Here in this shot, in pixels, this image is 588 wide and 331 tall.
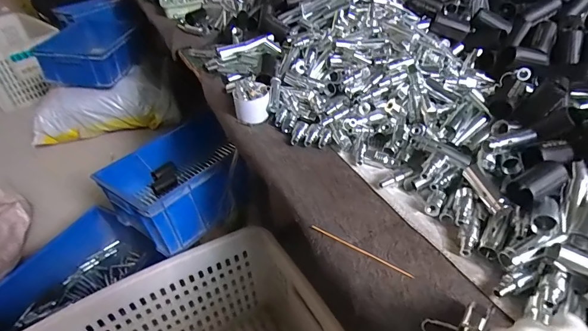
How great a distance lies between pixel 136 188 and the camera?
3.252ft

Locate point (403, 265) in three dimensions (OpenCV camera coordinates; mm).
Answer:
(125, 113, 412)

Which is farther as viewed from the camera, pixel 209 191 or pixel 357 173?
pixel 209 191

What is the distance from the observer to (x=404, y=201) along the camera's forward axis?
1.597ft

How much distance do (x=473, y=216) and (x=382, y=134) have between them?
0.665 feet

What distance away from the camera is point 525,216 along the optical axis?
413 millimetres

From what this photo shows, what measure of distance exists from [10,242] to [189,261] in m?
0.584

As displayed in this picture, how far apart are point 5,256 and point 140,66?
974mm

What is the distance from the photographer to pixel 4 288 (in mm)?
964

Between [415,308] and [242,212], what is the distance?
588 mm

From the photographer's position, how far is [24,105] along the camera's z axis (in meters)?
1.964

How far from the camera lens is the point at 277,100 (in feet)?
2.125

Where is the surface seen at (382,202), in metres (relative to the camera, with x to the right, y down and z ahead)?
(0.119, 0.049, 0.487)

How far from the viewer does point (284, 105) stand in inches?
25.37

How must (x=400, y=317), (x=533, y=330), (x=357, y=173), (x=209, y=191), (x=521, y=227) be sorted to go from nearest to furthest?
(x=533, y=330) < (x=400, y=317) < (x=521, y=227) < (x=357, y=173) < (x=209, y=191)

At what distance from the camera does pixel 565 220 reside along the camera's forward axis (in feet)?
1.312

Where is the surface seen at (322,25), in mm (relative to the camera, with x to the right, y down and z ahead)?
(63, -304, 787)

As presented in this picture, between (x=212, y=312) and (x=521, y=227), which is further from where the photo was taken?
(x=212, y=312)

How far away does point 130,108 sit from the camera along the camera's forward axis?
5.244ft

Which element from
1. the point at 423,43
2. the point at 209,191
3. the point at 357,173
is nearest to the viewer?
the point at 357,173

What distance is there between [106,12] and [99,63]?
60.8 cm

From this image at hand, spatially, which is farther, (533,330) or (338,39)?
(338,39)

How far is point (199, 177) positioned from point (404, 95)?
0.467 metres
